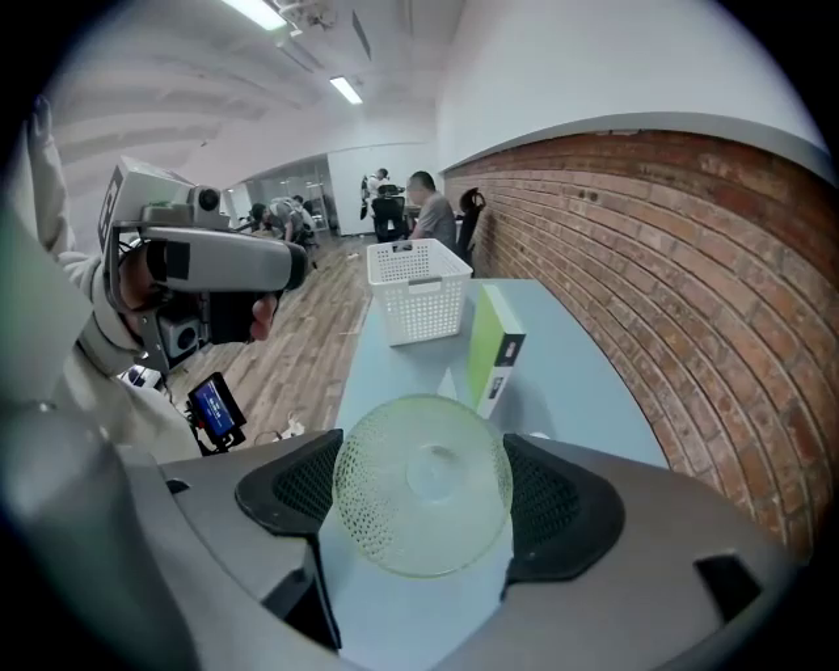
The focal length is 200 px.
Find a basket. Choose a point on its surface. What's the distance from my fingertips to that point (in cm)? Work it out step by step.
Where the fingertips would meet: at (409, 431), depth ≈ 10.7 cm
Basket: at (417, 278), depth ≈ 44.0 cm
Forward = object depth - fingertip depth = 44.0 - 10.7 = 33.3 cm
Right of the fingertips ≈ -0.2 cm
Down from the fingertips ≈ -19.1 cm
Total distance = √(forward² + right² + down²) = √(33.3² + (-0.2)² + (-19.1)²) = 38.4 cm
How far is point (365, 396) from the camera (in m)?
0.46
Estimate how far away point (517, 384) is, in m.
0.47
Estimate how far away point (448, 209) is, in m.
1.32
